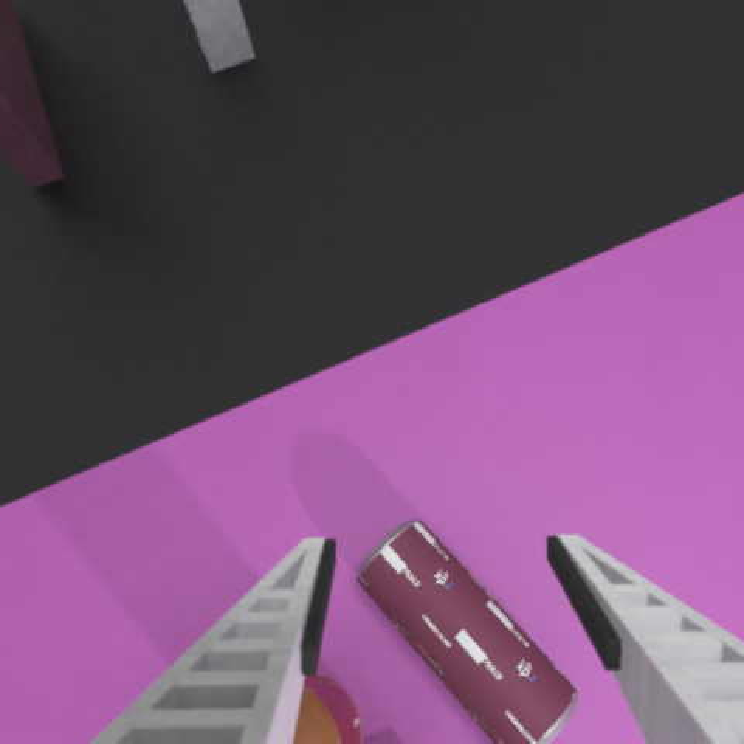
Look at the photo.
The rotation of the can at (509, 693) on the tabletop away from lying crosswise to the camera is 49 deg.
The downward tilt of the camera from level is 65 deg.
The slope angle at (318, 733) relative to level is 58 deg.
